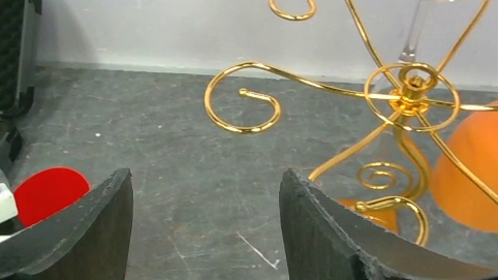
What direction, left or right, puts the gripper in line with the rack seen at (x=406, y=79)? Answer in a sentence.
For the rack seen at (x=406, y=79), it's right.
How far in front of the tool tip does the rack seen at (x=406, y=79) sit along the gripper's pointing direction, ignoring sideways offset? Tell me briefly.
About 11.3 centimeters.
